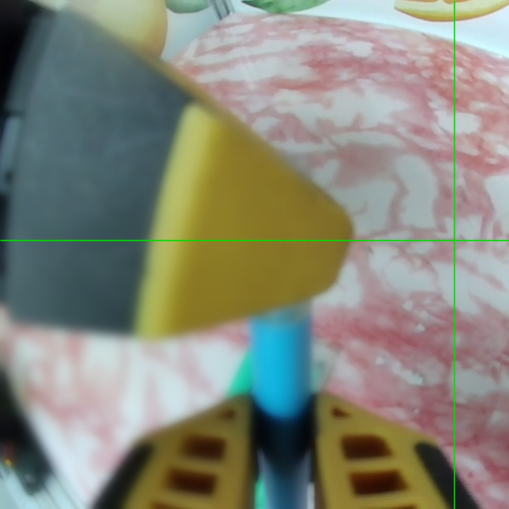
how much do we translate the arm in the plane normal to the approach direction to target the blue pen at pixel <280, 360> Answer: Left 0.4cm / up 2.7cm.
